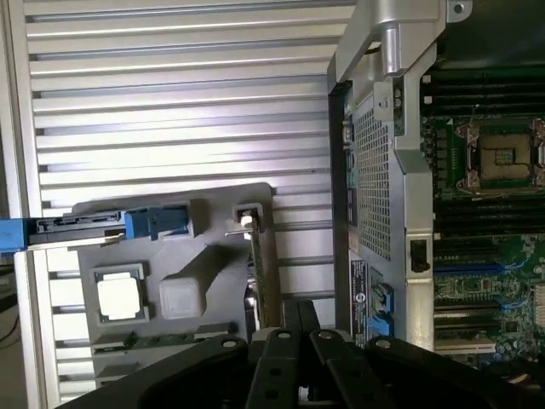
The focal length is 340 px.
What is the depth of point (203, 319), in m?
0.367
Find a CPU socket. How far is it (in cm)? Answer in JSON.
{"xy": [504, 158], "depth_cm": 34.3}
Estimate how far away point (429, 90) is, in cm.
33.7
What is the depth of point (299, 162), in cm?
36.7
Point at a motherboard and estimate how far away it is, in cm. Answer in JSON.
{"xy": [483, 125], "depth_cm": 34.2}
